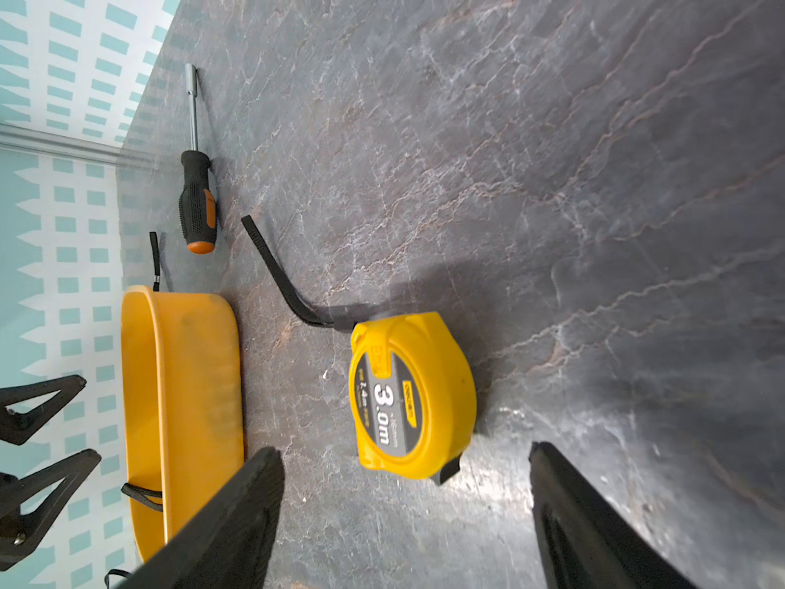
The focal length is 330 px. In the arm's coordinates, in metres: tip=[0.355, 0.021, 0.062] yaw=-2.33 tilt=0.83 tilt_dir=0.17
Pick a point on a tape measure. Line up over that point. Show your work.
Tape measure: pixel (413, 398)
Where the gripper would land: (463, 435)
Error right in the image ≈ -0.016 m
Error up in the image ≈ 0.011 m
Image right, in the arm's axes = (cos(yaw), sin(yaw)) = (cos(-2.33), sin(-2.33)) = (-0.688, -0.725)
Image up, in the arm's axes = (-sin(yaw), cos(yaw)) = (0.725, -0.688)
Move = error right * image right + error up * image up = -0.016 * (-0.688, -0.725) + 0.011 * (0.725, -0.688) = (0.019, 0.004) m
Target = tip + move = (0.355, 0.021) + (0.019, 0.004) = (0.374, 0.025) m
Distance to move = sqrt(0.019^2 + 0.004^2) = 0.019 m
Already lined up (within 0.02 m)? 0.019 < 0.02, so yes
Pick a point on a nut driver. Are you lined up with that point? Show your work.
Nut driver: pixel (197, 203)
Where the gripper would land: (463, 435)
Error right in the image ≈ -0.291 m
Error up in the image ≈ 0.119 m
Image right, in the arm's axes = (cos(yaw), sin(yaw)) = (cos(-2.33), sin(-2.33)) = (-0.688, -0.725)
Image up, in the arm's axes = (-sin(yaw), cos(yaw)) = (0.725, -0.688)
Move = error right * image right + error up * image up = -0.291 * (-0.688, -0.725) + 0.119 * (0.725, -0.688) = (0.286, 0.129) m
Target = tip + move = (0.355, 0.021) + (0.286, 0.129) = (0.641, 0.150) m
Distance to move = sqrt(0.286^2 + 0.129^2) = 0.314 m
Lined up (within 0.02 m)? 0.314 >= 0.02, so no
